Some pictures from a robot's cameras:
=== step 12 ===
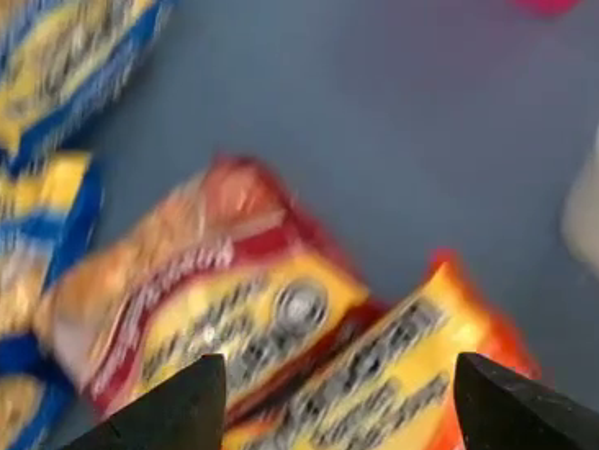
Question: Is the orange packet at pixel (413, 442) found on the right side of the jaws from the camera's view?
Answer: yes

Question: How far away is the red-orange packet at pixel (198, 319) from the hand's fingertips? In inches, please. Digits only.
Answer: 5.0

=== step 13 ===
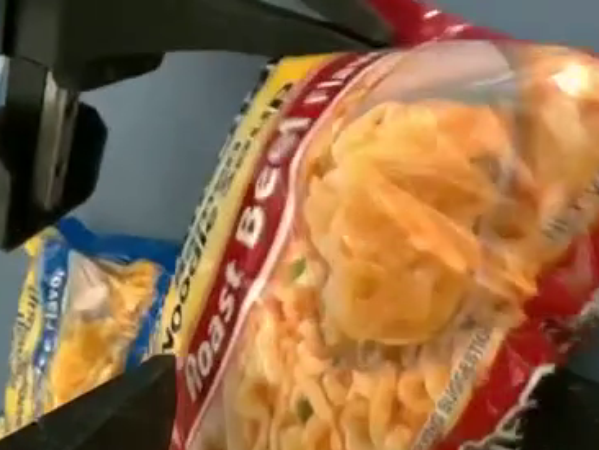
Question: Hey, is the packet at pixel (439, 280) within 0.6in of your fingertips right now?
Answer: no

